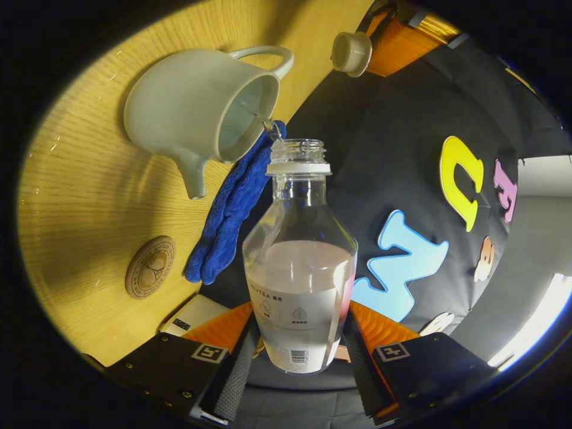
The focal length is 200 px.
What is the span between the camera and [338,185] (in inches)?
16.91

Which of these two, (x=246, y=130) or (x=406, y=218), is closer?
(x=246, y=130)

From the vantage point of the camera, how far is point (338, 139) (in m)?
0.43

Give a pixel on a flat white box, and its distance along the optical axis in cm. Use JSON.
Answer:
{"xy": [194, 316], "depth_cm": 27.1}

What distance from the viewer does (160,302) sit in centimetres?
22.8

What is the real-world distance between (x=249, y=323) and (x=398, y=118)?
637 millimetres

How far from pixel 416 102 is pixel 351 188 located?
0.46m

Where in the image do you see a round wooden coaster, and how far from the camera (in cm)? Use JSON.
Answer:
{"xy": [150, 266], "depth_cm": 16.3}

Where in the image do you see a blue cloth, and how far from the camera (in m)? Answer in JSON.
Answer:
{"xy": [233, 208], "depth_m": 0.311}

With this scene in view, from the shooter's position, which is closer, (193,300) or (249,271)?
(249,271)

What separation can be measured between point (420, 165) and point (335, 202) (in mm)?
300

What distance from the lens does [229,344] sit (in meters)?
0.07

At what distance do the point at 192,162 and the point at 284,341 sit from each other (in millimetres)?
121

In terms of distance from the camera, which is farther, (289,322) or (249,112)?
(249,112)

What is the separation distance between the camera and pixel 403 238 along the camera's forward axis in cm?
43.7

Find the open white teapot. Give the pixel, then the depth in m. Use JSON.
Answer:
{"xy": [185, 112], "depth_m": 0.063}

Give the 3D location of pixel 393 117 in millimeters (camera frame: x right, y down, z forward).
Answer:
(314, -335, 430)

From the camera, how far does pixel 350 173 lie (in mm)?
429

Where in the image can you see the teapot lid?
[351, 53]

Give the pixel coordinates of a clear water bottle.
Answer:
(298, 256)

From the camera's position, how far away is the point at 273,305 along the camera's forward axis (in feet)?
0.26

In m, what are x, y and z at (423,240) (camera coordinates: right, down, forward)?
(0.398, 0.083, 0.441)

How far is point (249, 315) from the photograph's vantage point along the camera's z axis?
0.11 m
